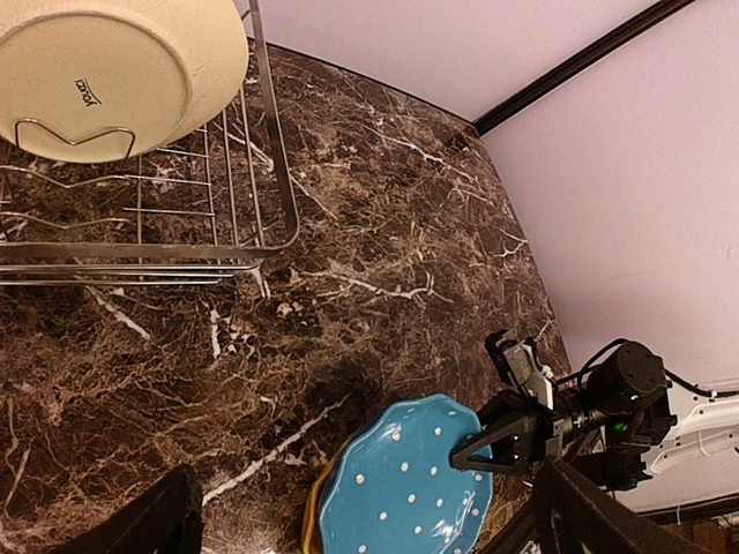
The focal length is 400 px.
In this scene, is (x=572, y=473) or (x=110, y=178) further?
(x=110, y=178)

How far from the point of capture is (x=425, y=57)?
62.8 cm

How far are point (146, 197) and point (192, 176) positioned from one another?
0.052 m

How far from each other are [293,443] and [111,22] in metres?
0.311

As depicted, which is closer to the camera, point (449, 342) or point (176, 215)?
point (176, 215)

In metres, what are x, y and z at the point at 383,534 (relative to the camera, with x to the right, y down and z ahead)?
(0.020, 0.213, 0.282)

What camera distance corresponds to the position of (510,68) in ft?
2.346

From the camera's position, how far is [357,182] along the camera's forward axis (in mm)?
478

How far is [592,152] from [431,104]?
1.205ft

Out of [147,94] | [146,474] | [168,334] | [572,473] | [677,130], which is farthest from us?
[677,130]

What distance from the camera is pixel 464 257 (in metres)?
0.578

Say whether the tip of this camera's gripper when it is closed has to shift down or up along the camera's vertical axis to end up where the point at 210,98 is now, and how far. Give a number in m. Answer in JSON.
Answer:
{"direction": "up", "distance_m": 0.166}

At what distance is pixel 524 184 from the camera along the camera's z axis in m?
0.848

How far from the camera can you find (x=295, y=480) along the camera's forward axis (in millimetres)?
288

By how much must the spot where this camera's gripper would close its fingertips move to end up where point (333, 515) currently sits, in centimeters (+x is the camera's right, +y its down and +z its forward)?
(-2.2, 12.0, 16.3)

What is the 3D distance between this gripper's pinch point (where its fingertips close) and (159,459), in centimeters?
20.9

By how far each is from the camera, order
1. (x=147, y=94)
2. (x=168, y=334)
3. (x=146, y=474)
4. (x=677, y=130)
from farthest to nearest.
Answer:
(x=677, y=130), (x=168, y=334), (x=146, y=474), (x=147, y=94)

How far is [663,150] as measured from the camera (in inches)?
23.86

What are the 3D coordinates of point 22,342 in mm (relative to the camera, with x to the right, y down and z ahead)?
(-224, 42, 194)

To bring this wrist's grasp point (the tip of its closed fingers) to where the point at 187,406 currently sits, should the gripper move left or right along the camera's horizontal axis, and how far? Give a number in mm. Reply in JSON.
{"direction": "left", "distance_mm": 127}

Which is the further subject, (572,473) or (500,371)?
(500,371)

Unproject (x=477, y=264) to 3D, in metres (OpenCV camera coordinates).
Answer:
(0.182, -0.021, 0.596)

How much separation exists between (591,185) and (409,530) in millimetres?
754

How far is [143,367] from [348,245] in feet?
0.817

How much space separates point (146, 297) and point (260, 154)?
0.199 metres

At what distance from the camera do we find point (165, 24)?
14.8 cm

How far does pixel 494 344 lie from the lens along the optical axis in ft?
1.129
